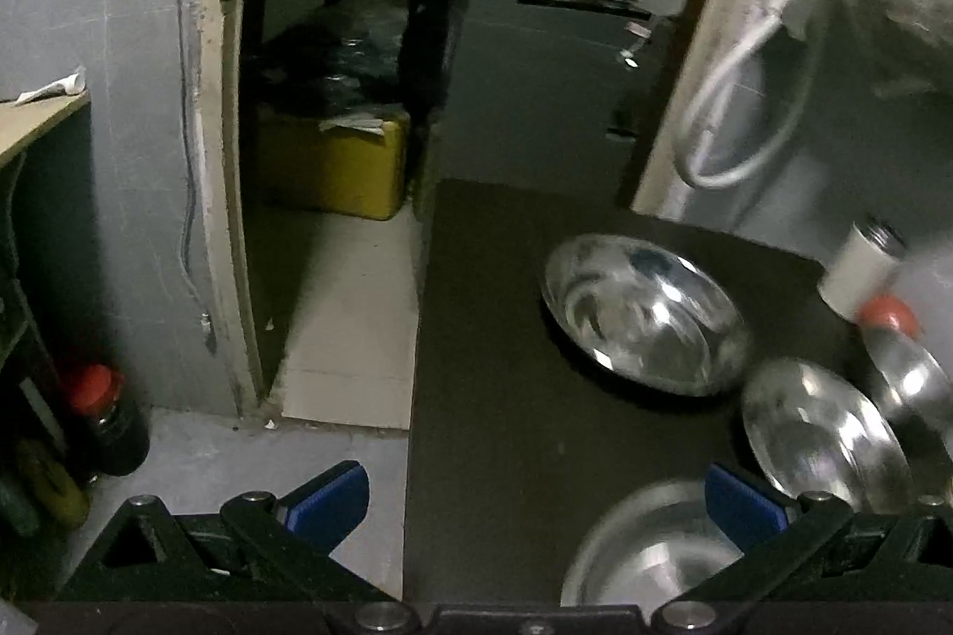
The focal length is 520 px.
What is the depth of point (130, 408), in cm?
85.6
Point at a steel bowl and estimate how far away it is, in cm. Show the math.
Pixel: (629, 302)
Edge pixels: (545, 268), (747, 360)
Apparent size = sqrt((747 - 545)^2 + (360 - 268)^2) = 222 px
Actual size: about 16.4 cm
Distance = focal length * actual size / apparent size = 520 * 16.4 / 222 = 38.4 cm
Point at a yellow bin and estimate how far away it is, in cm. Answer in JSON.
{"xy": [335, 169], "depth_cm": 153.9}
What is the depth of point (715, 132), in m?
0.74
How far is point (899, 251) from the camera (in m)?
0.47
